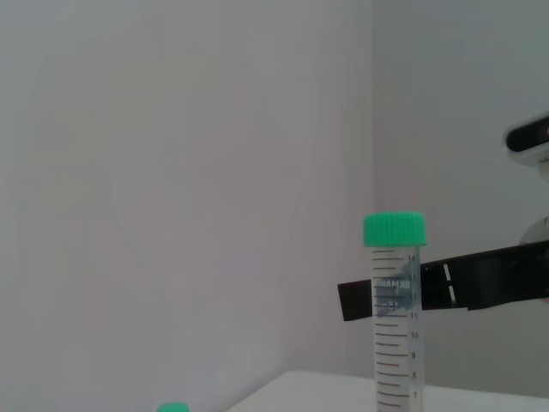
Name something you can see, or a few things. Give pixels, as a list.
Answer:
- black bar (463, 287)
- held test tube (394, 318)

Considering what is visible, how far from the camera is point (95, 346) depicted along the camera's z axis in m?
0.428

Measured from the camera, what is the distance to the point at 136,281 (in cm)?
47.2

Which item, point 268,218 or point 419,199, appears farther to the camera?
point 419,199

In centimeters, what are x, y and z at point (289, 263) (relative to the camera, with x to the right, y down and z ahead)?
(2.9, 7.6, 72.2)

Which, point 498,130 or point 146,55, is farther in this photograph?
point 498,130

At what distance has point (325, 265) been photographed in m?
0.826

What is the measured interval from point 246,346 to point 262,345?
0.039 metres

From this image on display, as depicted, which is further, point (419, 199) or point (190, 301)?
point (419, 199)

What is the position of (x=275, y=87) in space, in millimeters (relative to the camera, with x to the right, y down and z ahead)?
(10, -164, 712)

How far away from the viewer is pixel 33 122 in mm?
388

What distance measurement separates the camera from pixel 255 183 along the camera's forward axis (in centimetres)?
65.5

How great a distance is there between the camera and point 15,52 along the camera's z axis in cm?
37.7

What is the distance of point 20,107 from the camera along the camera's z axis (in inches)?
14.96

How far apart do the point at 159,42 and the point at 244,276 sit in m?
0.278

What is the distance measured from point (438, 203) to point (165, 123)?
612 mm

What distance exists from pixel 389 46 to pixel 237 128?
0.527m

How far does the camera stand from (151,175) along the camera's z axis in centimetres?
49.3
